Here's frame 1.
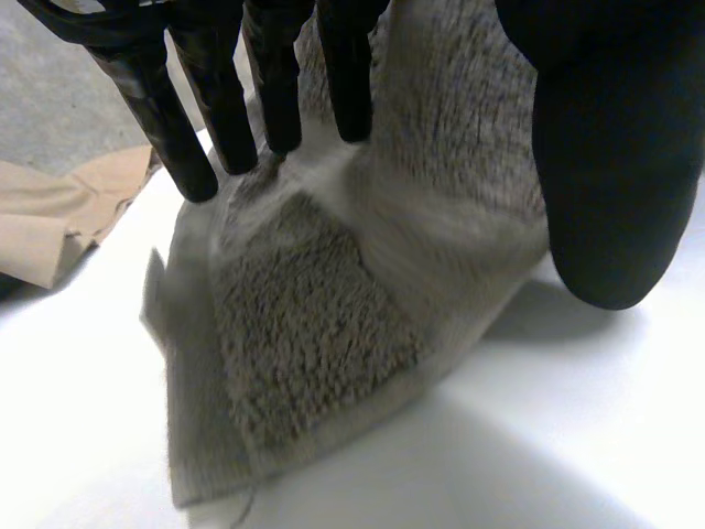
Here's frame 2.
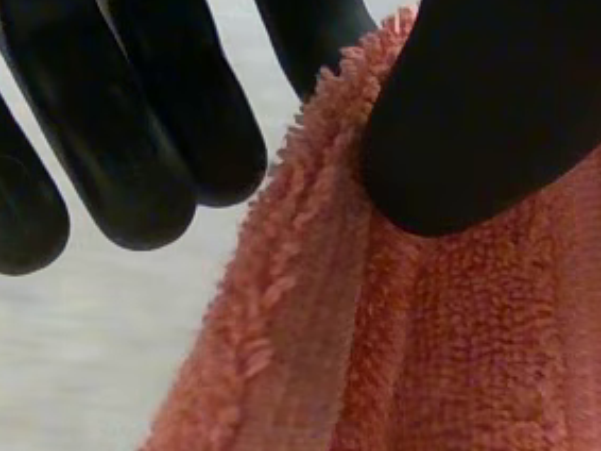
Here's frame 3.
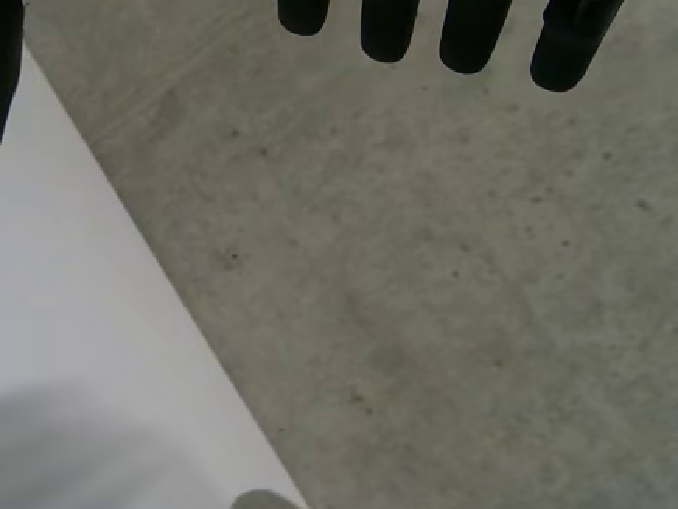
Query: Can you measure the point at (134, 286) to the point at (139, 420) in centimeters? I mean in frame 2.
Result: Roughly 12.4 centimeters
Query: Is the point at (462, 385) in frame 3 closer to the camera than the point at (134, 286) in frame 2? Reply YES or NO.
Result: YES
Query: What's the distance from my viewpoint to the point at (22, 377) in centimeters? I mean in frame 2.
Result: Roughly 65.0 centimeters
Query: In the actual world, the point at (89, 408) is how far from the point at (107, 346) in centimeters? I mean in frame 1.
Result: Roughly 3.4 centimeters
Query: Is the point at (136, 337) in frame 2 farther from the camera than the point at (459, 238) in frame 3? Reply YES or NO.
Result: YES
